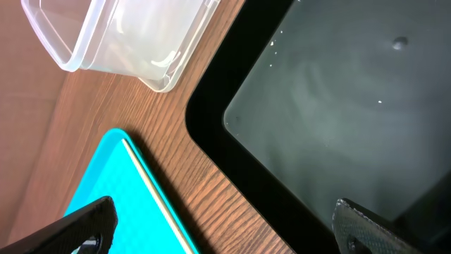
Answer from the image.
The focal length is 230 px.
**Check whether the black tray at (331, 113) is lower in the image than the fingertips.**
No.

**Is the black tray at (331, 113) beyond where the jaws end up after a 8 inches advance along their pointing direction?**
no

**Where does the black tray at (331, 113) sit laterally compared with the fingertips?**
It's 3.1 inches to the right.

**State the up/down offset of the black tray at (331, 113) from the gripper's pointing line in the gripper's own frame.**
Move 0.4 inches up.

